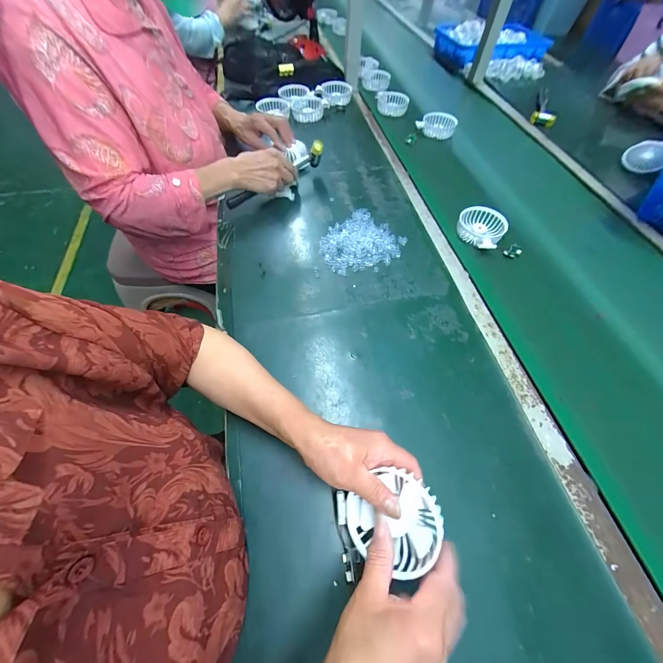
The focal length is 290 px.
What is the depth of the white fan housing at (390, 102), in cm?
84.0
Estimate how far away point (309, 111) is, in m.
0.80
